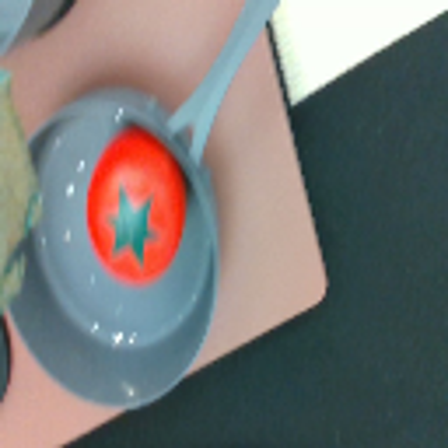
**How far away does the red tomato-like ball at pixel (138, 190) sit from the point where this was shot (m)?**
Roughly 0.247 meters.

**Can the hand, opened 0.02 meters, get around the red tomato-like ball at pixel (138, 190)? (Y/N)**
N.

